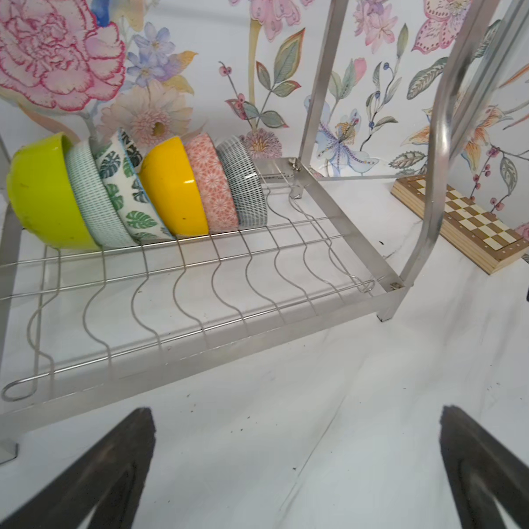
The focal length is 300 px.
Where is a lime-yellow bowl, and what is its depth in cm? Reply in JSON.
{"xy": [42, 197], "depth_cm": 25.9}
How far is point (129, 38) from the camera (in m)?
0.399
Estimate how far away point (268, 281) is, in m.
0.390
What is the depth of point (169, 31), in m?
0.411
